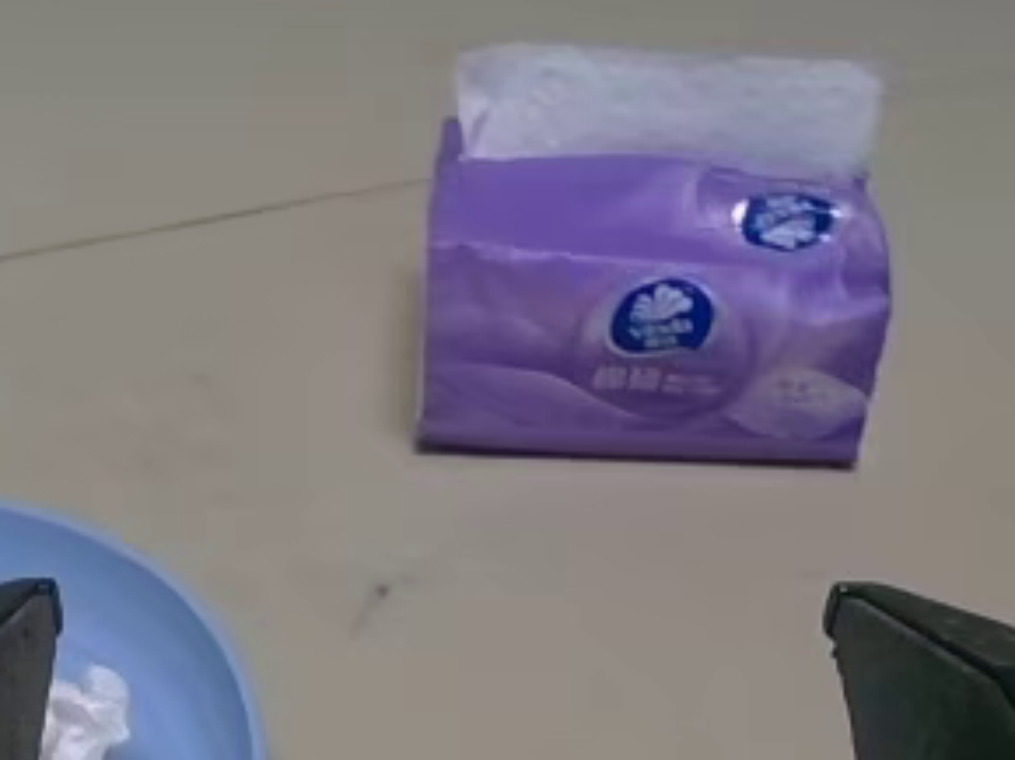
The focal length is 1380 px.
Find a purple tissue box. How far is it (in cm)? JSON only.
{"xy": [621, 306], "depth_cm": 33.8}
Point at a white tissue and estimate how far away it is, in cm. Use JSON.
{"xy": [530, 103], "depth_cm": 36.2}
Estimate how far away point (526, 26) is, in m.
0.659
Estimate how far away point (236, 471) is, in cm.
37.0
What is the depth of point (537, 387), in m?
0.354
